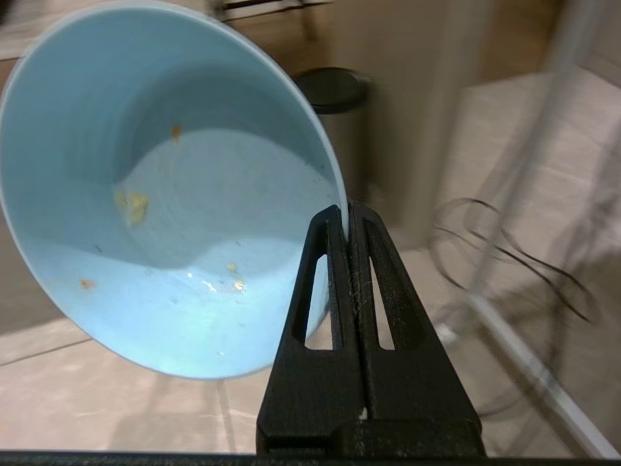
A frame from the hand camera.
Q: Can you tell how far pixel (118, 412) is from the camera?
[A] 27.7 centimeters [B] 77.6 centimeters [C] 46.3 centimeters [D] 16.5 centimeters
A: [B]
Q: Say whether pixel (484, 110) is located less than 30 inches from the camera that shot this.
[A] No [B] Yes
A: [A]
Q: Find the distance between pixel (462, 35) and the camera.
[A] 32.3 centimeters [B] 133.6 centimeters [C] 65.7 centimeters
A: [C]
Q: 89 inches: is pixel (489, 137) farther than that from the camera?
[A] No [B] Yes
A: [A]
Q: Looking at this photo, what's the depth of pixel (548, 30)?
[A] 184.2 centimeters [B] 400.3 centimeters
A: [A]
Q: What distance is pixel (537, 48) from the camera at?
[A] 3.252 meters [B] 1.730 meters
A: [B]
